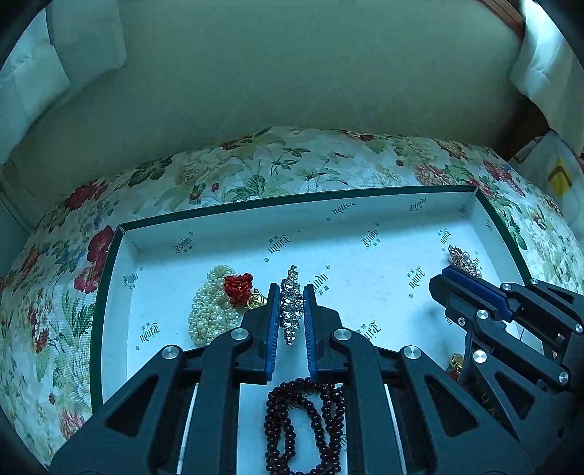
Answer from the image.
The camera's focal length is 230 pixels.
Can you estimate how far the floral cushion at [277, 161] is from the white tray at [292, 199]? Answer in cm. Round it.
10 cm
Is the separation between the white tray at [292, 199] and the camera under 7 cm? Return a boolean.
false
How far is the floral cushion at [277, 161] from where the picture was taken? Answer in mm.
235 mm
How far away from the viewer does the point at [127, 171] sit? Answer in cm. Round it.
27 cm
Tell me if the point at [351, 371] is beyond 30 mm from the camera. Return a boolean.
true
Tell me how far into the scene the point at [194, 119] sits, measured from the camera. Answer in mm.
291 mm
